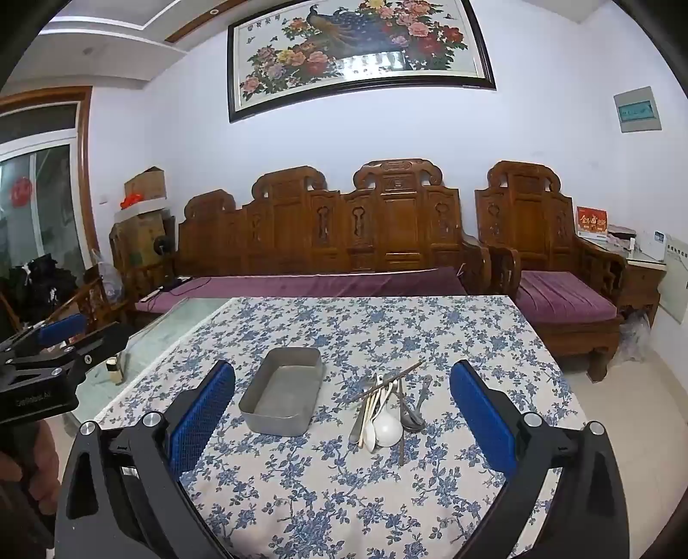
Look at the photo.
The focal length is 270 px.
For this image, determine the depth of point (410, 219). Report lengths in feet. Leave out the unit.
4.8
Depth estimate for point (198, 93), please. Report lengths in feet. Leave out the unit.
4.9
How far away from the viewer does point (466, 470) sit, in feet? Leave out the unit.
1.0
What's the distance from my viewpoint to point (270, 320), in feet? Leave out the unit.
2.7
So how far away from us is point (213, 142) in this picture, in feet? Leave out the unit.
5.3
